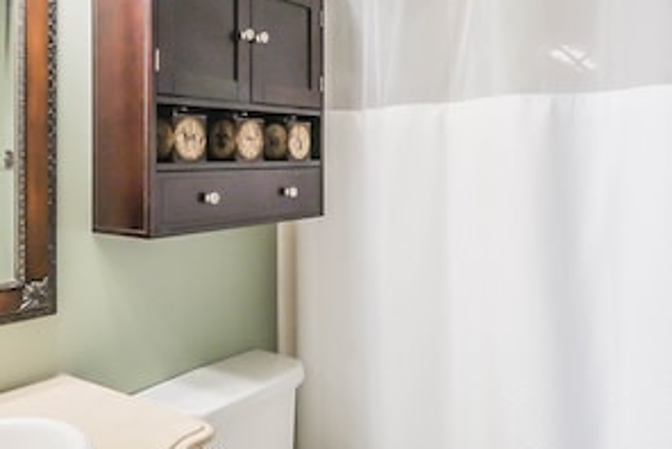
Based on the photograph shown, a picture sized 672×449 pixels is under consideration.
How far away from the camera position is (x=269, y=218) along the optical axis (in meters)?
1.54

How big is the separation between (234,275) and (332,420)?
54 cm

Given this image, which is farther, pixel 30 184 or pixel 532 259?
pixel 532 259

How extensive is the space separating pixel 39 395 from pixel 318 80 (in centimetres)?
103

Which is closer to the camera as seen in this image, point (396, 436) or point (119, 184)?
point (119, 184)

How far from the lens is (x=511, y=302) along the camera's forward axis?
61.0 inches

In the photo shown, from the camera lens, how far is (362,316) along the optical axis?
181cm

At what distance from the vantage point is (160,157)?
1.28 m

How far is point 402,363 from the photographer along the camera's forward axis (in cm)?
175

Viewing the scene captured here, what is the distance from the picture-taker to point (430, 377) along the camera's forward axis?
1.72 metres

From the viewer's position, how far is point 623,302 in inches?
56.2

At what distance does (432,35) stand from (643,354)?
2.98 ft

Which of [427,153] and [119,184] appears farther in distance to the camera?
[427,153]

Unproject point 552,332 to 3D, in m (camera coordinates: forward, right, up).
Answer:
(1.52, 0.50, -0.24)

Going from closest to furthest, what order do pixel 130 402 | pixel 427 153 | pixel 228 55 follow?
1. pixel 130 402
2. pixel 228 55
3. pixel 427 153

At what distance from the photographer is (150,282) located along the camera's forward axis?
4.90 feet

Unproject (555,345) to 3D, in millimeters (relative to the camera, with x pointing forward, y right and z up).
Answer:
(1523, 505, -276)

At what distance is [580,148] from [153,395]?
116 centimetres

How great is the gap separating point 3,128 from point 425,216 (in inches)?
41.8

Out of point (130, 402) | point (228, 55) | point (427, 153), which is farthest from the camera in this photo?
point (427, 153)

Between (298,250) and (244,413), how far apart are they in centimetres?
54

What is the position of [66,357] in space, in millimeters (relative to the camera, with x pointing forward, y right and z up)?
(1313, -590, -284)

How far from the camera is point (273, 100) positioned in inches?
60.1
